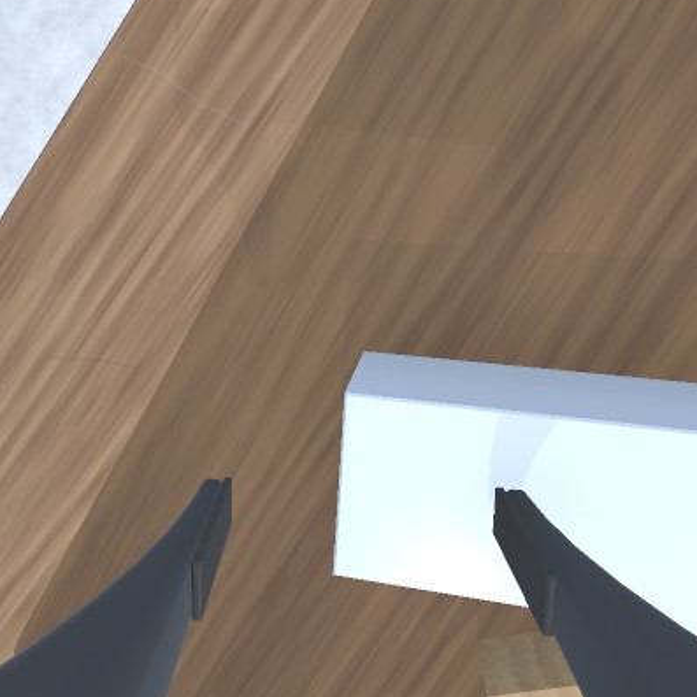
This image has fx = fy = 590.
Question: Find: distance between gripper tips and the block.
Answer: roughly 6.8 cm

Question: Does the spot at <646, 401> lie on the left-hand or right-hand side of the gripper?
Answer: right

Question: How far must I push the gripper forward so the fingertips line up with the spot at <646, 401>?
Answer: roughly 2.7 cm

